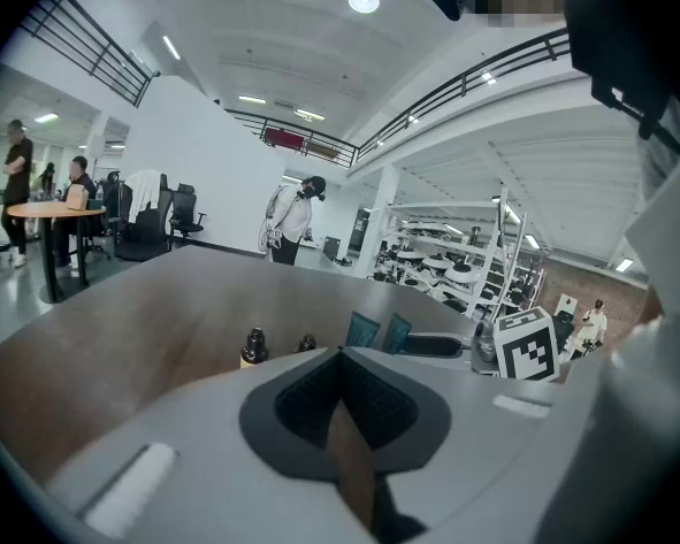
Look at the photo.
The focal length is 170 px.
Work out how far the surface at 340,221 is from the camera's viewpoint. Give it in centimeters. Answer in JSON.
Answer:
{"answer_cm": 607.9}
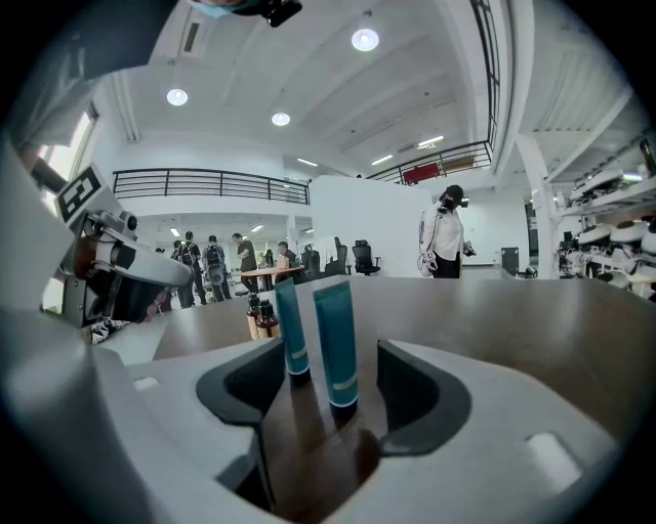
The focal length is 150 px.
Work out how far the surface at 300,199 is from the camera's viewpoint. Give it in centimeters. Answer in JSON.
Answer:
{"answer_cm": 532.4}
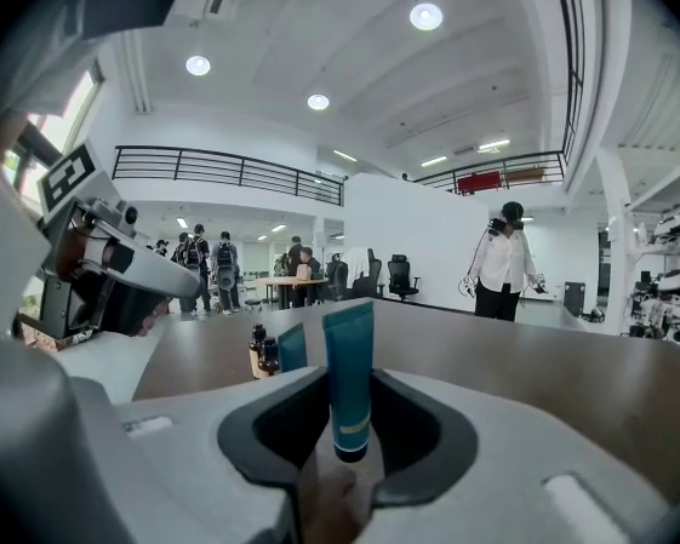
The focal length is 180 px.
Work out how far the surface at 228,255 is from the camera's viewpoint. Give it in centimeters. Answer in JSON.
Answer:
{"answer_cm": 318.1}
